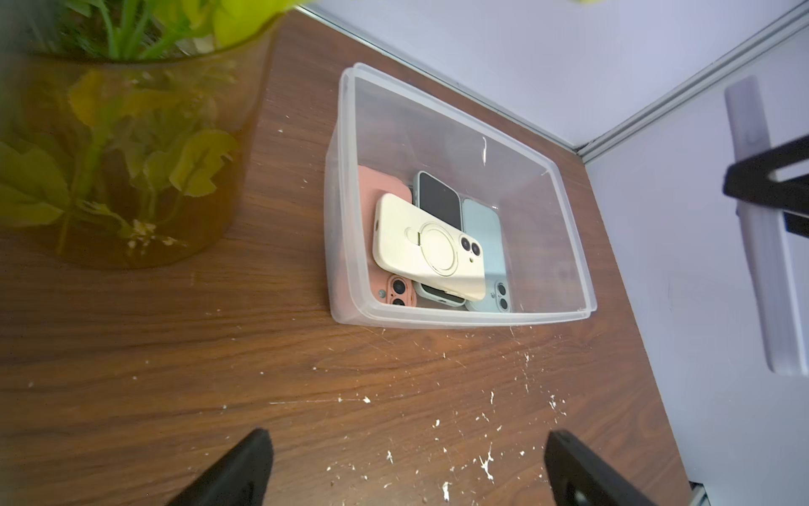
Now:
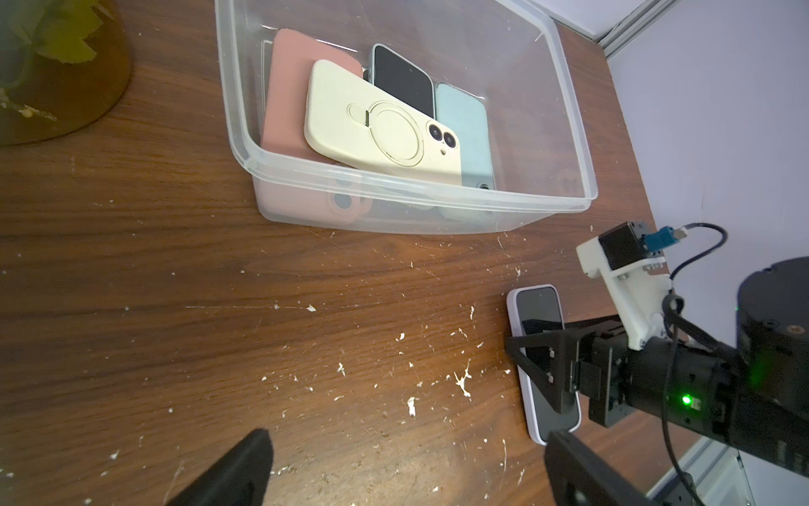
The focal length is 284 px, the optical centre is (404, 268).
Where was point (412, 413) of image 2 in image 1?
[446, 497]
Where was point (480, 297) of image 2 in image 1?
[497, 382]
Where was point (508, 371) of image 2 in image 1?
[523, 452]
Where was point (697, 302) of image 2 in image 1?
[672, 380]
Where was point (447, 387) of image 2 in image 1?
[474, 471]
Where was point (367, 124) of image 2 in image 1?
[419, 244]
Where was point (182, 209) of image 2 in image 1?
[271, 314]
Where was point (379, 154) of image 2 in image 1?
[427, 268]
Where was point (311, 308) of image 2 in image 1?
[366, 399]
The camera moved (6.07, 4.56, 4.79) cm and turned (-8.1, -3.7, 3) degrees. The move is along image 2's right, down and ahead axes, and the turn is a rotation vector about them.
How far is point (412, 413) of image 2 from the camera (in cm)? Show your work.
Same point in image 1: (446, 497)
Lens distortion: small, but non-square pixels can throw off triangulation
Estimated depth: about 24.3 cm
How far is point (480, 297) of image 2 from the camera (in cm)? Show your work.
Same point in image 1: (497, 382)
Lens distortion: small, but non-square pixels can throw off triangulation
Estimated depth: about 30.6 cm
